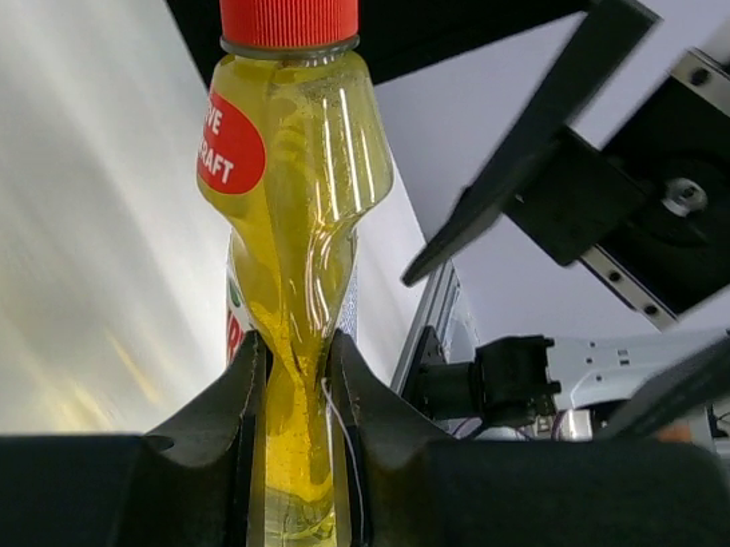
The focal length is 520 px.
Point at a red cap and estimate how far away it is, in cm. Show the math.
Pixel: (281, 0)
Edges: (221, 1), (357, 1)
Size in the image = 357 − 221 = 136 px
Actual size ≈ 2.8 cm
Depth = focal length × actual size ÷ size in the image = 520 × 2.8 ÷ 136 = 10.7 cm
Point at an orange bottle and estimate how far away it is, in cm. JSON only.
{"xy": [293, 158], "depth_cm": 11.0}
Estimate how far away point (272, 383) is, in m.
0.14
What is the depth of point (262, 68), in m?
0.11
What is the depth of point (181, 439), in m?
0.07
